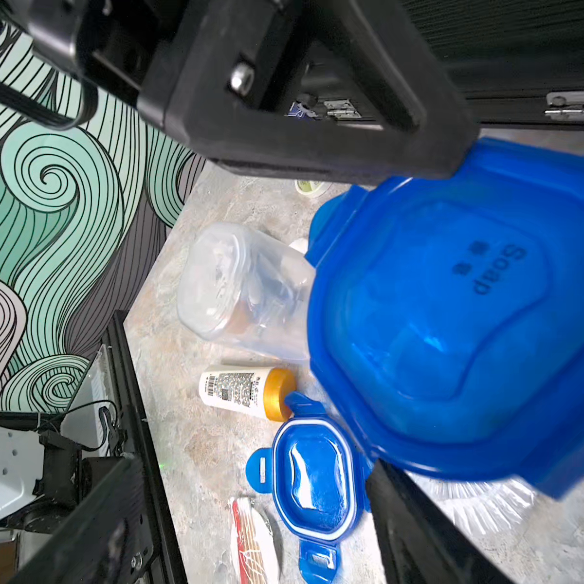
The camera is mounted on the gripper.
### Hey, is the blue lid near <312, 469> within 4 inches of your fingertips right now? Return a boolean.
False

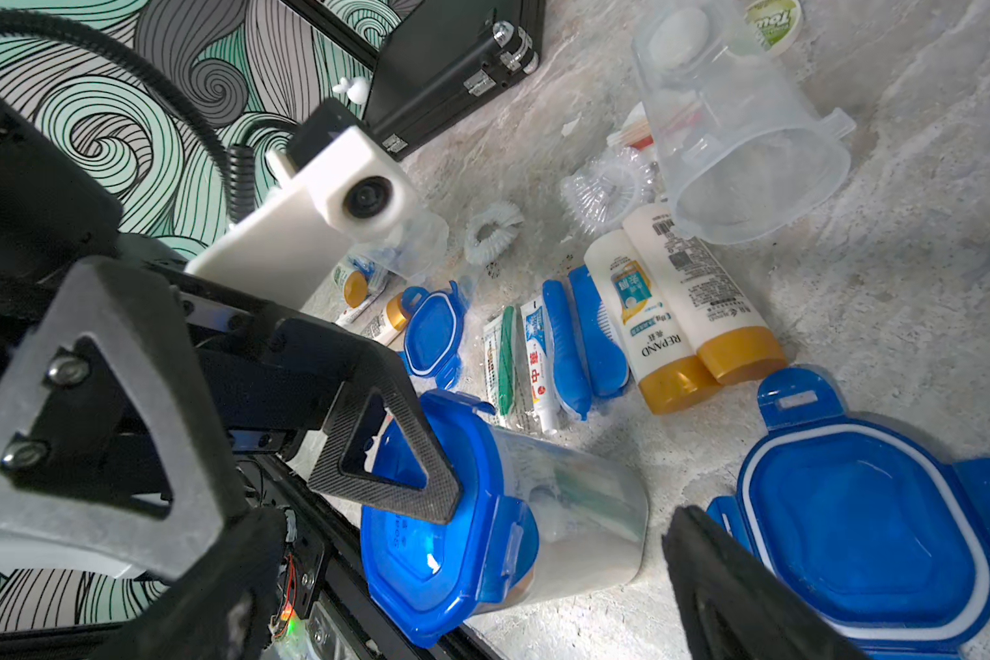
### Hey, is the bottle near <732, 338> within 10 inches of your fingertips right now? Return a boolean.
True

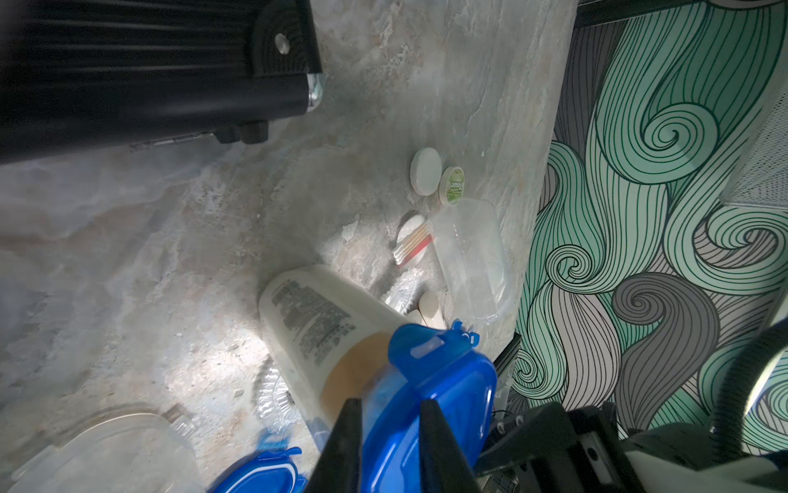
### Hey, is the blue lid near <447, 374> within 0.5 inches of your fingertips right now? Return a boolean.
False

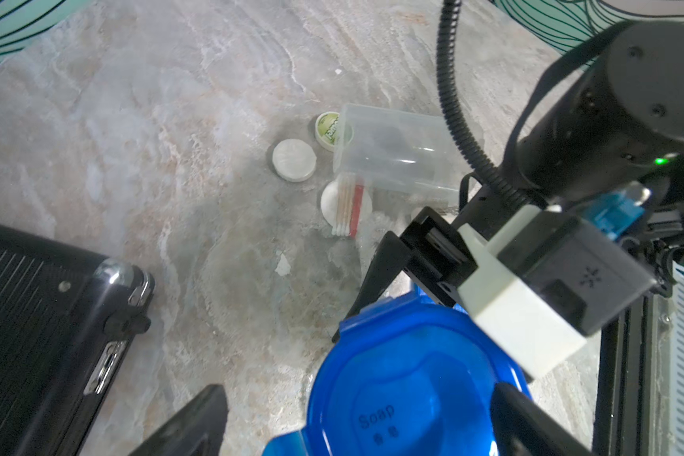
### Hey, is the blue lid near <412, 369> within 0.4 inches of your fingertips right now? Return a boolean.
False

